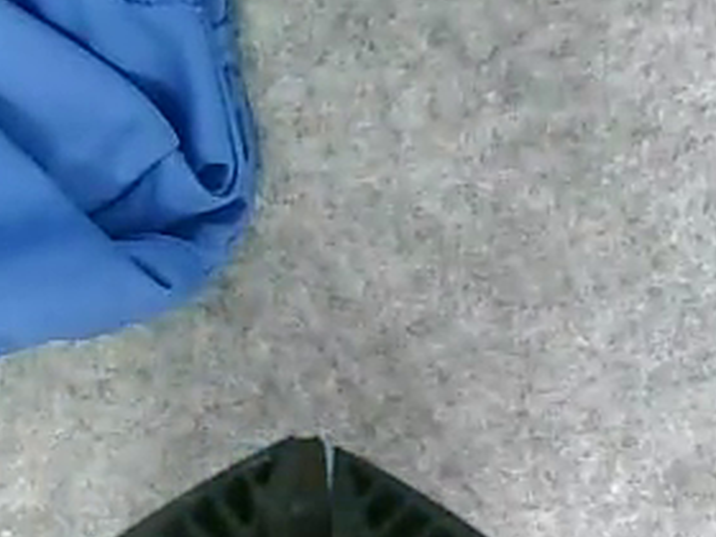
Input: Guess how far the spot at pixel (193, 323) is from the lens. Measure in millimetres.
Output: 229
Input: In this picture, how far from the camera is the spot at pixel (303, 190), in millimetres?
Output: 219
Input: How far back from the lens is the spot at pixel (640, 85), in millimetres?
Output: 211
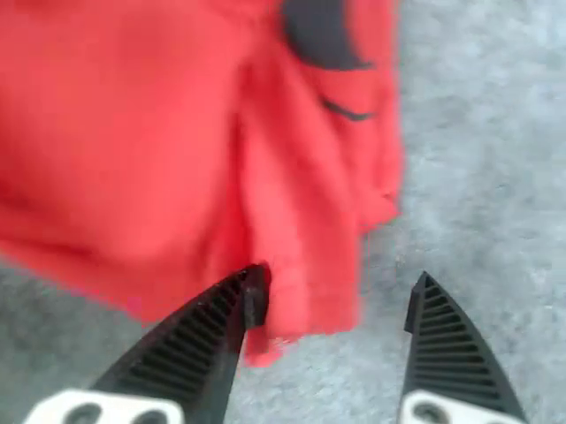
Input: Guess how far the spot at pixel (150, 353) is from the lens. Measure in millimetres.
Output: 88
Input: In this picture, how far from the camera is the spot at pixel (158, 206), in millimetres?
Output: 155
Input: How far back from the lens is the spot at pixel (278, 178), in millimetres?
Output: 155
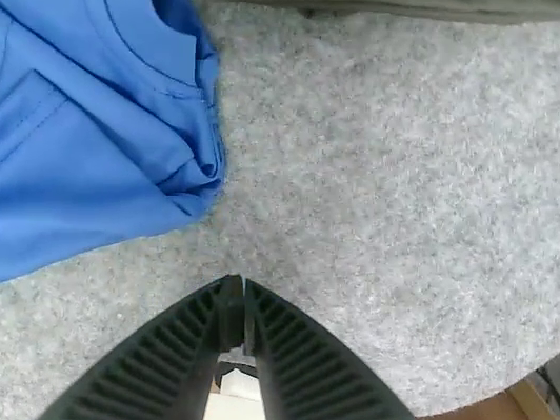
Input: Guess how far the spot at pixel (452, 320) is from the lens. Measure in millimetres.
Output: 235
Input: In this picture, how far from the camera is the spot at pixel (439, 171), in millimetres?
Output: 219
Input: How far back from the lens is the spot at pixel (71, 336), in millimetres?
Output: 247
